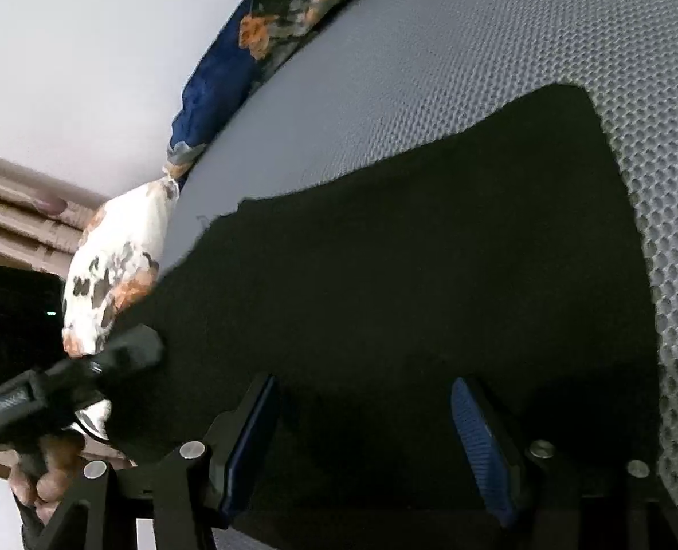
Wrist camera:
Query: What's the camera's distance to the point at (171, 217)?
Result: 71.4 cm.
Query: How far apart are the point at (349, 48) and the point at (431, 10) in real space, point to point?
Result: 11.2 cm.
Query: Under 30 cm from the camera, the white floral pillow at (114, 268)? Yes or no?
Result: No.
